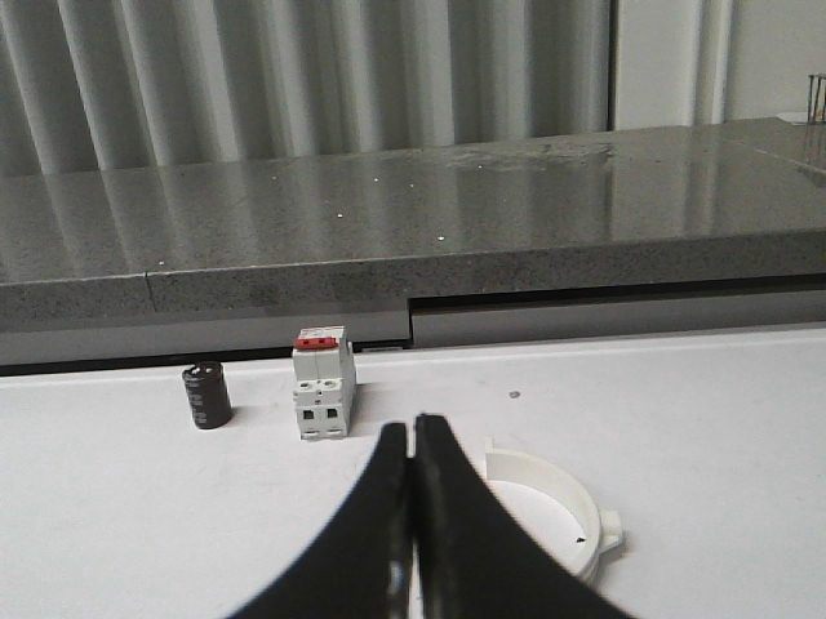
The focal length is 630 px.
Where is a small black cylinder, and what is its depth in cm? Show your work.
Pixel: (204, 383)
Edge pixels: (200, 362), (214, 426)
Apparent size = √((214 − 200)² + (426 − 362)²) = 66 px
Physical size ≈ 5.3 cm
Depth = focal length × physical size / apparent size = 630 × 5.3 / 66 = 50.6 cm
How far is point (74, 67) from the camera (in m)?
1.10
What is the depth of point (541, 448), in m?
0.45
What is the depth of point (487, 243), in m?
0.58
